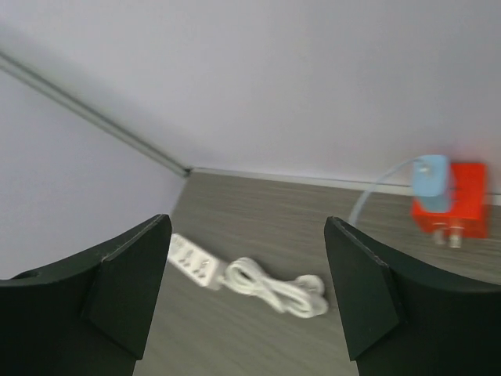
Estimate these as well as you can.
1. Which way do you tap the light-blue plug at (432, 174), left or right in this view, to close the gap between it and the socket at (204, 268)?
left
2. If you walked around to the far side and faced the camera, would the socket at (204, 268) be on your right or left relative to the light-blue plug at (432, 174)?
right
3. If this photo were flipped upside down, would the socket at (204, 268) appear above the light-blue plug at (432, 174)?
yes
